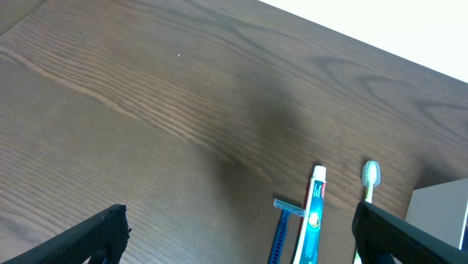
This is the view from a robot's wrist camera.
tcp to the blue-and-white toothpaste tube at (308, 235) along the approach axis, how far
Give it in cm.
15 centimetres
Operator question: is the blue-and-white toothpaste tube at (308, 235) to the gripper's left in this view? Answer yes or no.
no
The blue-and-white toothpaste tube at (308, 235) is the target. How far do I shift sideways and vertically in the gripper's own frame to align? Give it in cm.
9 centimetres right; 18 centimetres down
